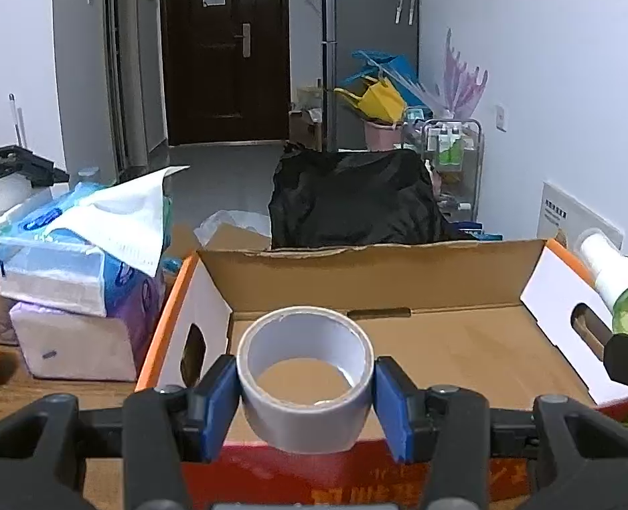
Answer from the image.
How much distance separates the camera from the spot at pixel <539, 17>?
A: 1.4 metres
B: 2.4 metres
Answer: A: 1.4 metres
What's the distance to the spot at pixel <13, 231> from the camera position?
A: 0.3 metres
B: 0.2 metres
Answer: A: 0.3 metres
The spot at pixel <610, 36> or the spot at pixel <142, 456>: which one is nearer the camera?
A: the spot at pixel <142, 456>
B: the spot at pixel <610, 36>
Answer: A: the spot at pixel <142, 456>
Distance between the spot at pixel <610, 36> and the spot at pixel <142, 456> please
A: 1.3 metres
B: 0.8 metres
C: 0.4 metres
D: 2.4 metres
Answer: A: 1.3 metres
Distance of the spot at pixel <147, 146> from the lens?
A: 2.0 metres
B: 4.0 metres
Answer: B: 4.0 metres
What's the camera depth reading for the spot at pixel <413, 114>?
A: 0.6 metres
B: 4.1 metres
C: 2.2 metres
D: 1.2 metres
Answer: C: 2.2 metres
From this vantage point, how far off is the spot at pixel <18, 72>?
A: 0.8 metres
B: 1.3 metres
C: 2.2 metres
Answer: C: 2.2 metres
